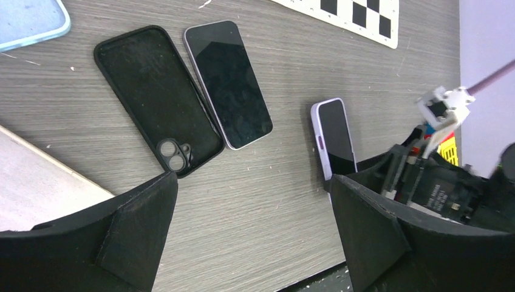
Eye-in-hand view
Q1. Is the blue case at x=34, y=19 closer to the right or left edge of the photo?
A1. left

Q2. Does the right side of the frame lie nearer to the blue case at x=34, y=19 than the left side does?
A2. no

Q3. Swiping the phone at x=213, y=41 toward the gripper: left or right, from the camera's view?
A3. right

